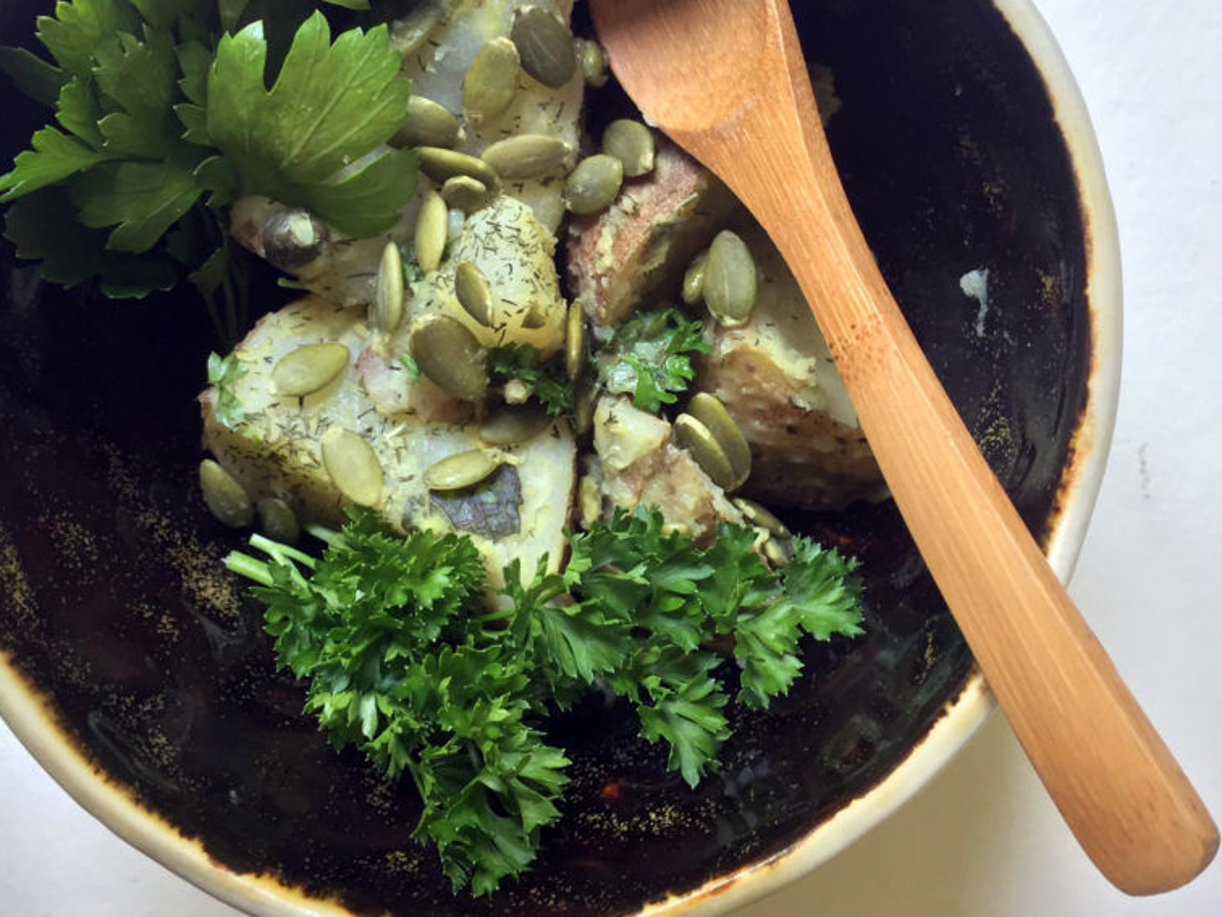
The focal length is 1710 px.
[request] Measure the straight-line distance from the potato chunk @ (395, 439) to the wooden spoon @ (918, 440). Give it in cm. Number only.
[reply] 6.6
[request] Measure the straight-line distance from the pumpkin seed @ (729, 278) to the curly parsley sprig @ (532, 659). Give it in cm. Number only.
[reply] 5.4
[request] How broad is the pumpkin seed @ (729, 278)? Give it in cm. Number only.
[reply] 0.7
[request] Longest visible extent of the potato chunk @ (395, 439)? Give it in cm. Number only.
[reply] 4.8
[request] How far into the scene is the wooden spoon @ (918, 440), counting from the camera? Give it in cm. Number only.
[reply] 19.3
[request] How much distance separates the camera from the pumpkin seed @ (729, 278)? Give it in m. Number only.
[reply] 0.219
